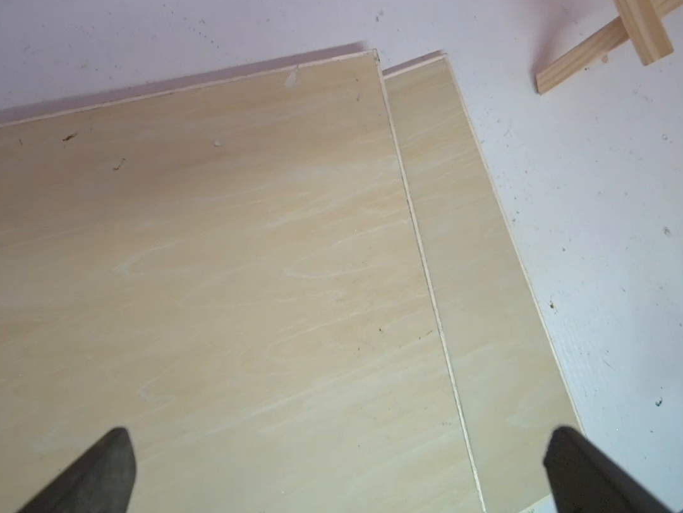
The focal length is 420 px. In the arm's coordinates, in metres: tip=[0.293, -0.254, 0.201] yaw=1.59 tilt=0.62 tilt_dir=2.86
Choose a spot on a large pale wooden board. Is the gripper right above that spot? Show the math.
Large pale wooden board: at (153, 265)
Going straight down, the gripper lands at: (282, 332)
Gap right in the picture ≈ -0.079 m
Gap up in the picture ≈ 0.041 m
Picture right, in the arm's axes = (cos(yaw), sin(yaw)) = (cos(1.59), sin(1.59)) = (-0.019, 1.000)
Picture up, in the arm's axes = (-sin(yaw), cos(yaw)) = (-1.000, -0.019)
Move = gap right × picture right + gap up × picture up = -0.079 × (-0.019, 1.000) + 0.041 × (-1.000, -0.019) = (-0.039, -0.080) m
Target = tip + move = (0.293, -0.254) + (-0.039, -0.080) = (0.254, -0.334) m
Length of the move = √((-0.039)² + (-0.080)²) = 0.089 m
Lined up (within 0.02 m)? 0.089 ≥ 0.02, so no
